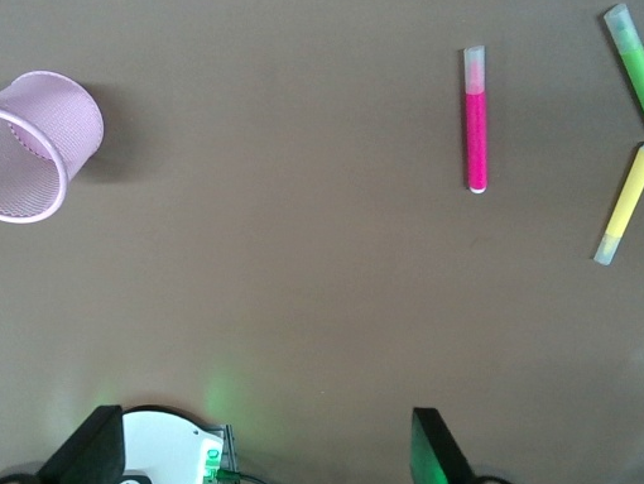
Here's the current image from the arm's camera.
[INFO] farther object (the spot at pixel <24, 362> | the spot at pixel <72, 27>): the spot at pixel <24, 362>
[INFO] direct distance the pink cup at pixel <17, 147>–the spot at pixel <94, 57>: 0.107 metres
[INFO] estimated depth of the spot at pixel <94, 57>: 0.387 metres
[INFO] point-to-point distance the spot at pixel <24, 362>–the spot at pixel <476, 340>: 0.551 metres
